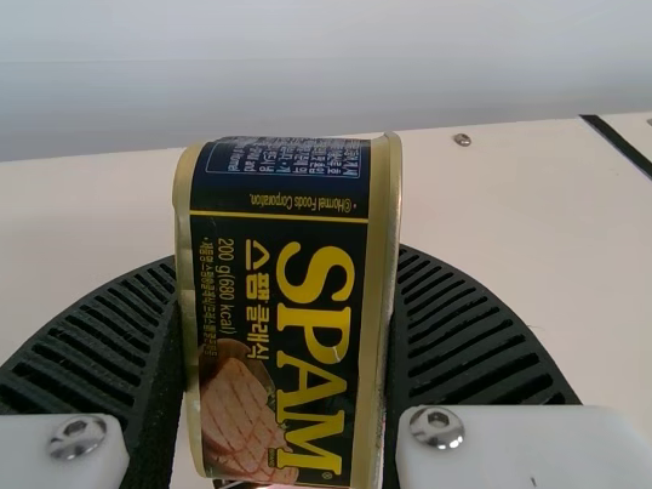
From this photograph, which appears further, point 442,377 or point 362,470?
point 362,470

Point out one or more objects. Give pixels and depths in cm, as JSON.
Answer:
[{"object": "can", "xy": [280, 327], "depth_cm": 10.3}]

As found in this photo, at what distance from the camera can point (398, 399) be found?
0.08m

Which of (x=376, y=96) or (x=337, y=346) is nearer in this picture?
(x=337, y=346)

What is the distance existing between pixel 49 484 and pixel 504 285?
0.892 feet

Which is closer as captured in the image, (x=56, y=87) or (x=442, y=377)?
(x=442, y=377)

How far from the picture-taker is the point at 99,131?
325 millimetres

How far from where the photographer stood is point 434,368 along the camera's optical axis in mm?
88

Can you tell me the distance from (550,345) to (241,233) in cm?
23.1

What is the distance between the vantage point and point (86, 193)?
0.27 metres

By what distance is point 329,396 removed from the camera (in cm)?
10.7

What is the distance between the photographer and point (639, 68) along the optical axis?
527 millimetres

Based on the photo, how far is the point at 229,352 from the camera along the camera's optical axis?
4.17 inches

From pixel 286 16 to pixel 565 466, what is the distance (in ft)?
1.07

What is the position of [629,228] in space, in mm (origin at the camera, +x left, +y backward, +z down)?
(-227, -352, -12)

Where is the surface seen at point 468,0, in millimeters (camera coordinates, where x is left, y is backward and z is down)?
(-114, -376, -195)

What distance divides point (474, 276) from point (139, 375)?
9.42 inches

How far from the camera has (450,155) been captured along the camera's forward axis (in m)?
0.36
